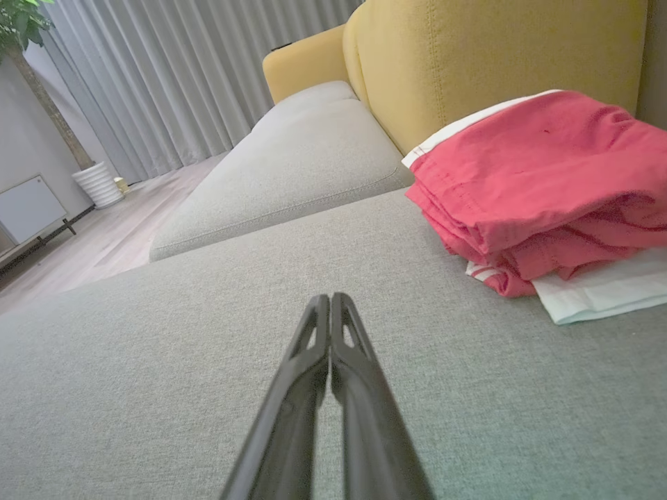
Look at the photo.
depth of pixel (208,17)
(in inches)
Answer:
Approx. 127.3 in
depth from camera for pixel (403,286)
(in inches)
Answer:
Approx. 9.8 in
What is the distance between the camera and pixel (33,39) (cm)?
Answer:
Approx. 266.5 cm
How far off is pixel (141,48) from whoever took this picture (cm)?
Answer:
Approx. 331.5 cm
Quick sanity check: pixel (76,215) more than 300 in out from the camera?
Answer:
No
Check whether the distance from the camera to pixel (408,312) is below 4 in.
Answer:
No
